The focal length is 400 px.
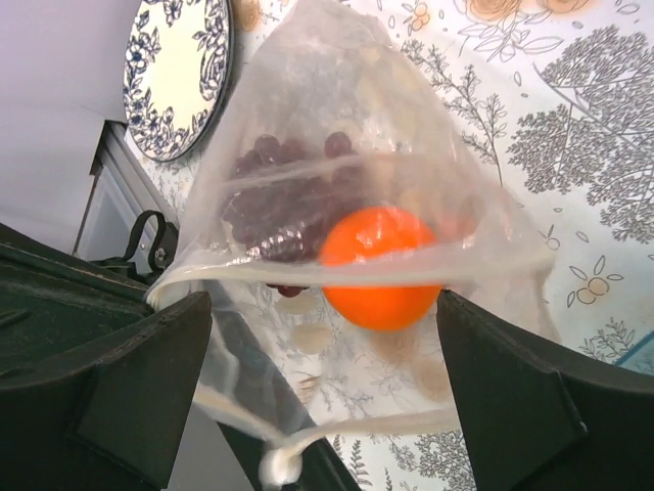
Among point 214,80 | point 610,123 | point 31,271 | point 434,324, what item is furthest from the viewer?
point 214,80

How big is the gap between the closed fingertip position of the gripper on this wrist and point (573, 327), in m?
0.16

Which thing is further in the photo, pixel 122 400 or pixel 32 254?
pixel 32 254

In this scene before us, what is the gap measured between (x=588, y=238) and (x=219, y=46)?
0.37 m

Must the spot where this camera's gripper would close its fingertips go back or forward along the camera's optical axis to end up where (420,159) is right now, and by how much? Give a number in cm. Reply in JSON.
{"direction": "forward", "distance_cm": 11.1}

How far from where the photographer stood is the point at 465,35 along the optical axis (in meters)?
0.26

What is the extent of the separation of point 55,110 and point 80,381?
0.59 metres

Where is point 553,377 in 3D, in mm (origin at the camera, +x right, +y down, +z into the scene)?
(41, 23, 73)

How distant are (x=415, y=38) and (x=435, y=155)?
88 millimetres

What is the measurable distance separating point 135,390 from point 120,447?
1.2 cm

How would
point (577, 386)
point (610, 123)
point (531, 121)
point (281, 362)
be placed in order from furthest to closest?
point (281, 362) > point (531, 121) > point (610, 123) > point (577, 386)

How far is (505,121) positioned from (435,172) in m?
0.05

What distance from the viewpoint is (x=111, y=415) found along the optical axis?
0.265ft

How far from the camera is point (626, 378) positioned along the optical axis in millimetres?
70

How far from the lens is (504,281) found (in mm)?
243

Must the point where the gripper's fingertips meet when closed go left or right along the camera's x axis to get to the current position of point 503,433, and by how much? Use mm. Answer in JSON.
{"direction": "right", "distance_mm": 42}

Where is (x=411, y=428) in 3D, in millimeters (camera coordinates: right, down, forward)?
(60, 127, 285)

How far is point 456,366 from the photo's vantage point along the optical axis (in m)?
0.13

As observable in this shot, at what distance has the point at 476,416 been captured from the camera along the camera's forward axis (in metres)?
0.11

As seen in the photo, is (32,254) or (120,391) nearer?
(120,391)

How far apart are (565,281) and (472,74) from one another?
139 mm

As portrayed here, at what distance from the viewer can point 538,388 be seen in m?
0.08

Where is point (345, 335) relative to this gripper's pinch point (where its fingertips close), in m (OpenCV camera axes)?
(0.016, 0.049, 0.171)

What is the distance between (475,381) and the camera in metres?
0.11

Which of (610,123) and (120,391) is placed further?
(610,123)

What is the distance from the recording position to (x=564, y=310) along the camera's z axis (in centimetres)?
22.4

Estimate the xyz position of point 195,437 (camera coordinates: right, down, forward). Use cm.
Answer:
(-15.3, 21.7, 46.2)
